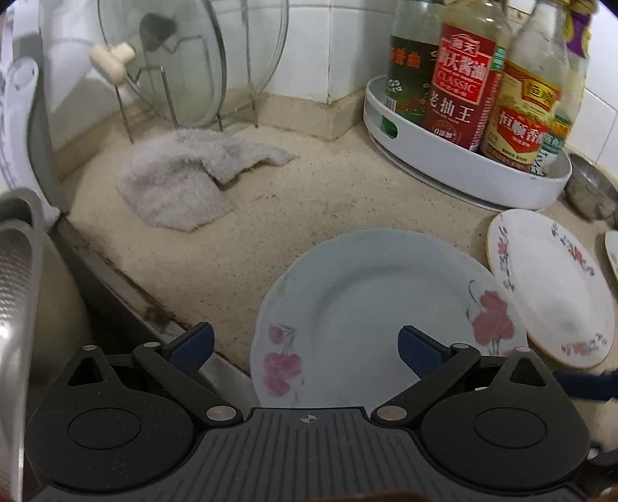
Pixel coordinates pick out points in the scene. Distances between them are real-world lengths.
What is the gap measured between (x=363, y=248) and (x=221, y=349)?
0.420 feet

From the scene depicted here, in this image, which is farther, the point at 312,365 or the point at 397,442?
the point at 312,365

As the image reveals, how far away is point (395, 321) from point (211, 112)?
278mm

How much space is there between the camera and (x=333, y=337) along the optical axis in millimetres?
190

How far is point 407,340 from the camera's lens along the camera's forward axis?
125 millimetres

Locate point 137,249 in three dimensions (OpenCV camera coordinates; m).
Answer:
(-0.161, -0.016, 0.233)

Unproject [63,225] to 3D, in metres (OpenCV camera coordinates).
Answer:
(-0.285, -0.047, 0.243)

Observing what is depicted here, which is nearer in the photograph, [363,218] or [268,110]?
[363,218]

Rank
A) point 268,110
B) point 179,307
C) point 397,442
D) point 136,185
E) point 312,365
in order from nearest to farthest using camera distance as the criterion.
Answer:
point 397,442, point 312,365, point 179,307, point 136,185, point 268,110

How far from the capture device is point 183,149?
0.235m

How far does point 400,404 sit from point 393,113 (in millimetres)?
286

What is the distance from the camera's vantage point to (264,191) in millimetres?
280

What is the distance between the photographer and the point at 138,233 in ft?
0.801

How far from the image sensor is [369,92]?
30.4cm

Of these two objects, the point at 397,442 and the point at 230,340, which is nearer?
the point at 397,442

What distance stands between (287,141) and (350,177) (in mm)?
101

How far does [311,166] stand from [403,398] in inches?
10.93

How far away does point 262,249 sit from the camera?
0.237m

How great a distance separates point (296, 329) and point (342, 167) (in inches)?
7.70

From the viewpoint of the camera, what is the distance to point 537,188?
245 millimetres

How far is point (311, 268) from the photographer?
0.209m

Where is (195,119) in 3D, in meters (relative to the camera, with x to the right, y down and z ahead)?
(-0.137, -0.170, 0.290)

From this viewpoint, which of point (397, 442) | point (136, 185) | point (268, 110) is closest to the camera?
point (397, 442)
